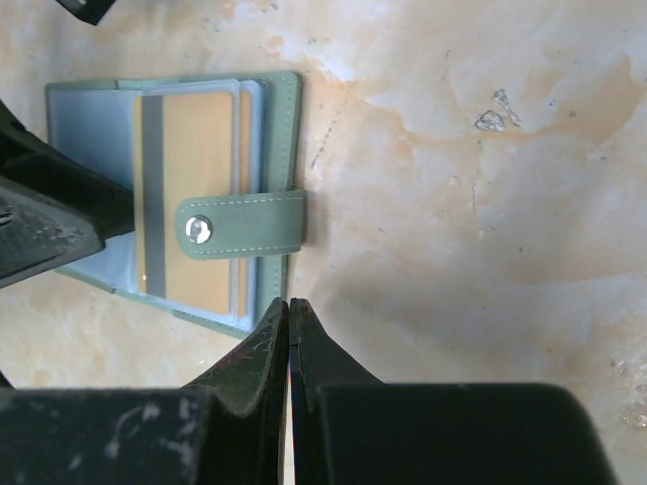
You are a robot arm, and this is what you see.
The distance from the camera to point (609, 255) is 11.6 centimeters.
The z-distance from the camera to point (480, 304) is 13.3 centimeters.
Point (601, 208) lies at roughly 11.6 centimeters from the camera.
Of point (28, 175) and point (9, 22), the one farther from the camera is point (9, 22).
